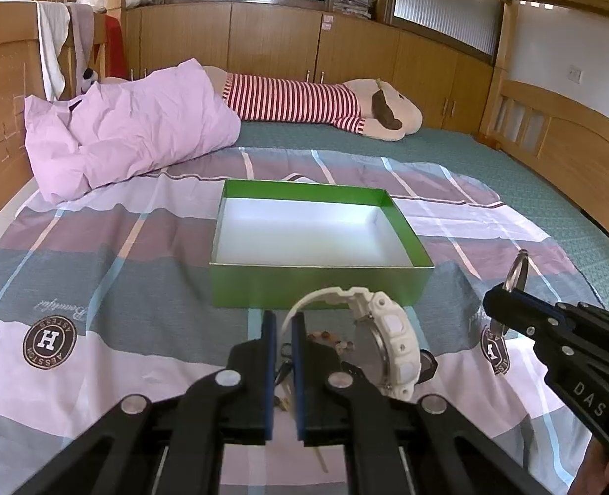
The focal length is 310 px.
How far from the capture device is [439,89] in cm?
131.0

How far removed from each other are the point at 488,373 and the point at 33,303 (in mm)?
599

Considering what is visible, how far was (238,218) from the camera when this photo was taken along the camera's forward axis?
1.609ft

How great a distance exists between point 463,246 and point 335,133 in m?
0.640

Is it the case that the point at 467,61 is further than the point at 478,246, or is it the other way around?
the point at 467,61

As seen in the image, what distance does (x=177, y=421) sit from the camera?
59 millimetres

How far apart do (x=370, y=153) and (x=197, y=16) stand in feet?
2.902

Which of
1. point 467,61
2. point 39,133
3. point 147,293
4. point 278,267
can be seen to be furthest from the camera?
point 467,61

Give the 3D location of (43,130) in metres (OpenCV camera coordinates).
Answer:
(-0.539, -0.245, 0.423)

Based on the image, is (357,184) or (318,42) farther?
(318,42)

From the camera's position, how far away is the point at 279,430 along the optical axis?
24.4 centimetres

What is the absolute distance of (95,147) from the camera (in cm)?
48.5

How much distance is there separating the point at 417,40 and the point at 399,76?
0.222 meters

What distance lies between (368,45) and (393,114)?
419 millimetres

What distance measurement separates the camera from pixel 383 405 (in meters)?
0.067

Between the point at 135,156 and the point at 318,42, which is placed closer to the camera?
the point at 135,156

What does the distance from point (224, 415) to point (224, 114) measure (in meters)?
0.766

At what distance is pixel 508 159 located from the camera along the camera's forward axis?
127.1cm

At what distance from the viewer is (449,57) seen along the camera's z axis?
1.207 meters

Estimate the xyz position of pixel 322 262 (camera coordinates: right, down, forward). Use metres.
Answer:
(0.026, 0.022, 0.444)

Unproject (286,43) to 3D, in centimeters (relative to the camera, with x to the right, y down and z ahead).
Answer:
(-5.8, -84.4, 106.1)

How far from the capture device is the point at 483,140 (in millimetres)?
1405

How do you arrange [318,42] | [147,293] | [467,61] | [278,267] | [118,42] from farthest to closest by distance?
[467,61]
[318,42]
[118,42]
[147,293]
[278,267]
